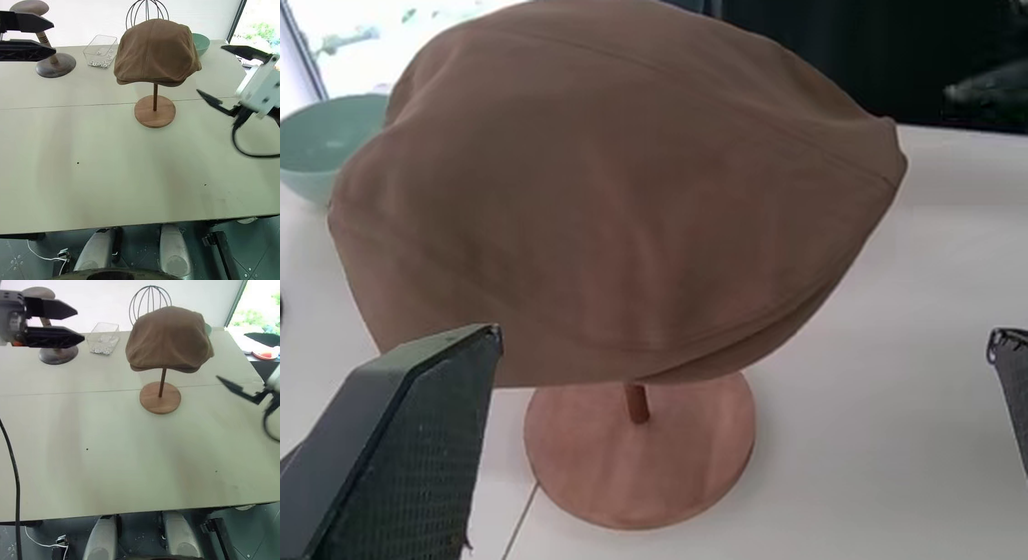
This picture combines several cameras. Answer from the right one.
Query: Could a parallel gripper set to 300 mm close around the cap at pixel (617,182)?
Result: Yes.
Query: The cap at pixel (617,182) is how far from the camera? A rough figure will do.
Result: 243 mm.
